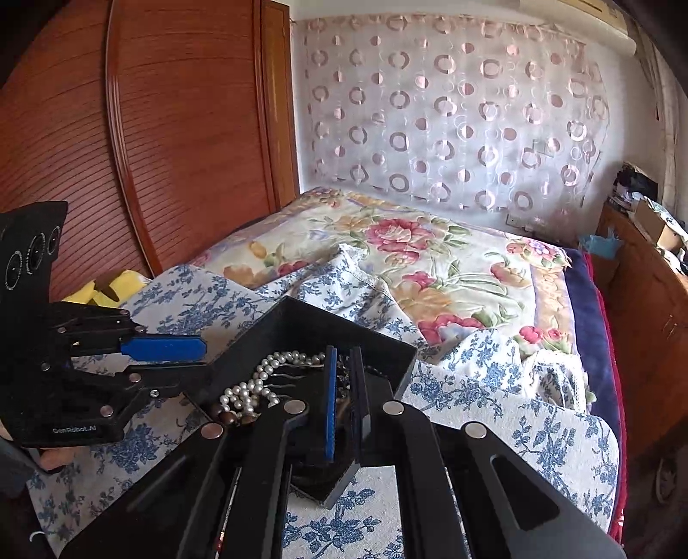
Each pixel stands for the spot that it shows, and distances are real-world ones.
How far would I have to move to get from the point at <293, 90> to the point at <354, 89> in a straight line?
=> Approx. 0.55 meters
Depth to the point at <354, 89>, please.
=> Approx. 1.55 meters
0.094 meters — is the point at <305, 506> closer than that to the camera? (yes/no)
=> No
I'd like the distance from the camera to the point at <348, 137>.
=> Approx. 1.82 meters
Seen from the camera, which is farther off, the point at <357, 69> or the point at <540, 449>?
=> The point at <357, 69>
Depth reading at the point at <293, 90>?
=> Approx. 1.73 meters
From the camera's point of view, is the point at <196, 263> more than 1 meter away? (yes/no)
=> No
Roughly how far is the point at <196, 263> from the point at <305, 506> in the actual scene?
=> Approx. 0.86 meters
